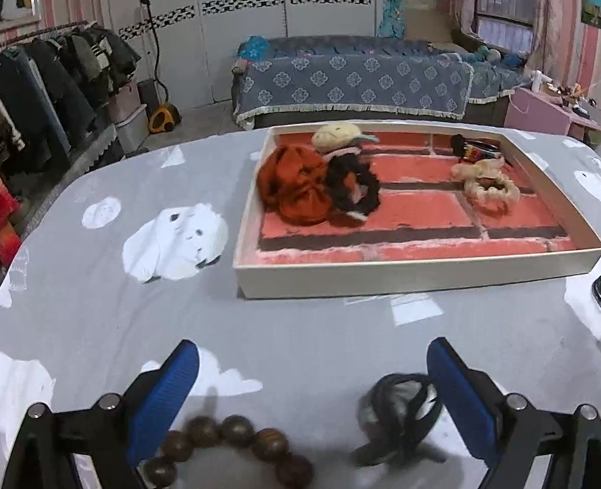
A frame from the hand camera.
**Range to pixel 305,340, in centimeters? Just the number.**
18

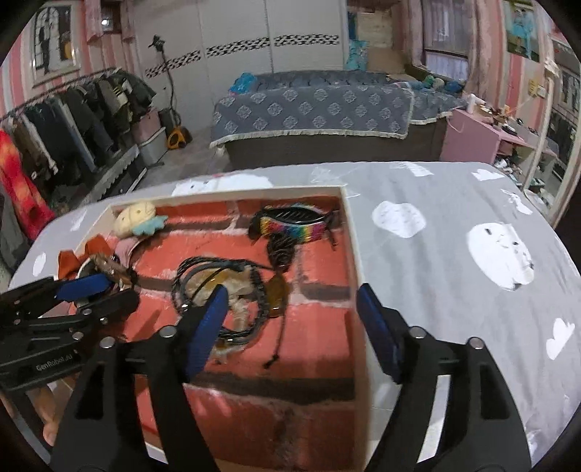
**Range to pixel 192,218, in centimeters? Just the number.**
26

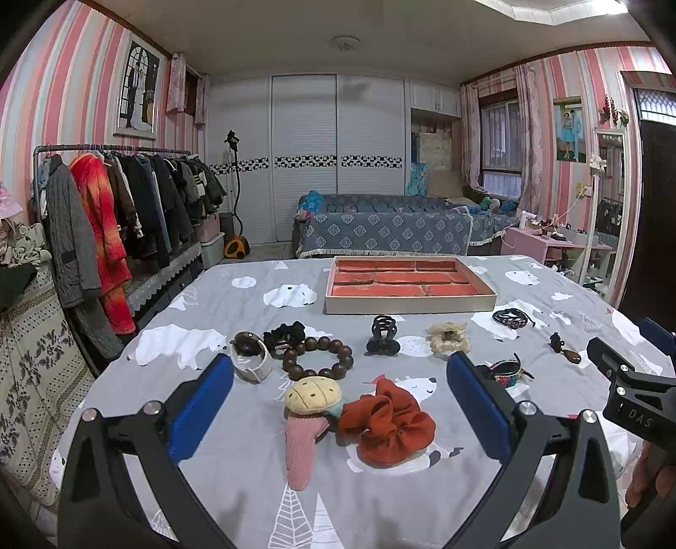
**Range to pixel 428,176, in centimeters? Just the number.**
361

